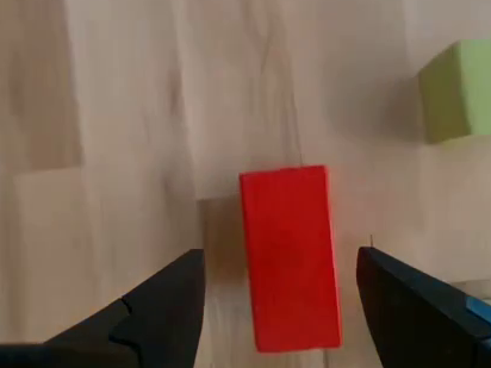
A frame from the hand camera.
Which way would a fan aimed from the cube at (489, 91) at the red block at (285, 195) push the air, right or left as seen by the camera? Answer in JSON.
Answer:
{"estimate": "left"}
Scanning the photo from the right edge inward, does the red block at (285, 195) show up earlier than the cube at (489, 91)? Answer in JSON.
Answer:
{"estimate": "no"}
Which has less clearance from the photo's top edge, the cube at (489, 91) or the red block at (285, 195)? Answer in JSON.
Answer:
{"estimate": "the cube"}
